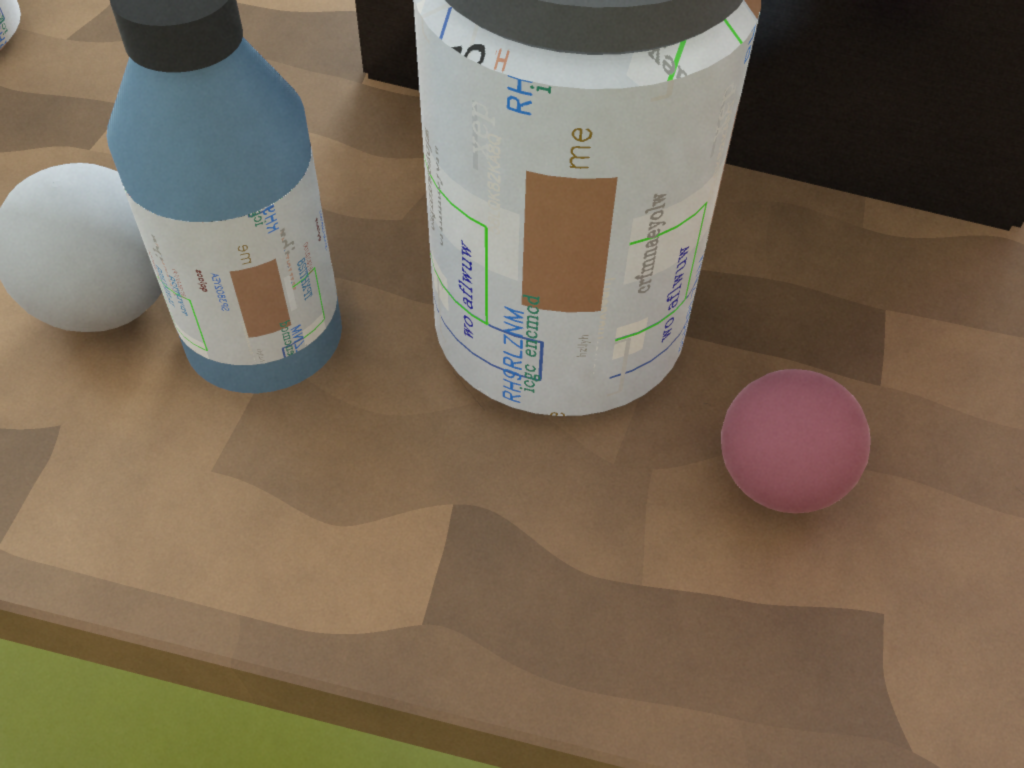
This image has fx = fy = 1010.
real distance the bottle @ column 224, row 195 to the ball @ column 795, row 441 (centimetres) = 17
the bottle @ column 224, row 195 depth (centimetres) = 27
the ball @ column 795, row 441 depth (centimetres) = 28
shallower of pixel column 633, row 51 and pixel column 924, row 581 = pixel column 633, row 51
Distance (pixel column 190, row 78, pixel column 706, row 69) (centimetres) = 13
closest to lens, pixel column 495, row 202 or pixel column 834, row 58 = pixel column 495, row 202
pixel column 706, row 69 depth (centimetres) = 23
